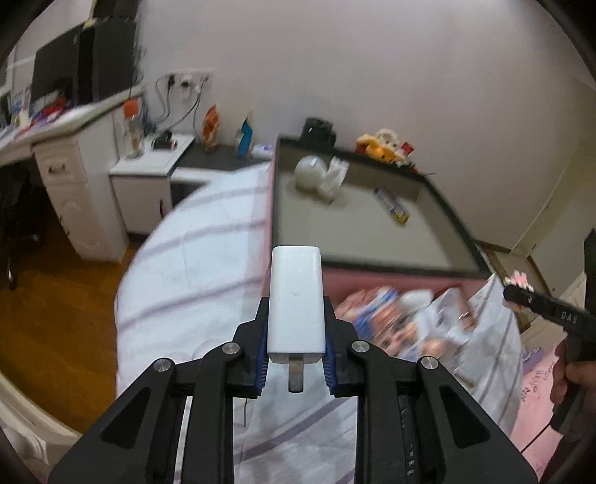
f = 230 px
From the camera's point of view, is point (432, 196) or the pink box near (373, 231) farther away? point (432, 196)
From the camera's point of view, is point (303, 89) or the white power adapter near (295, 298) farther away? point (303, 89)
From the camera's point of view, is point (394, 339) or point (471, 171) farther away? point (471, 171)
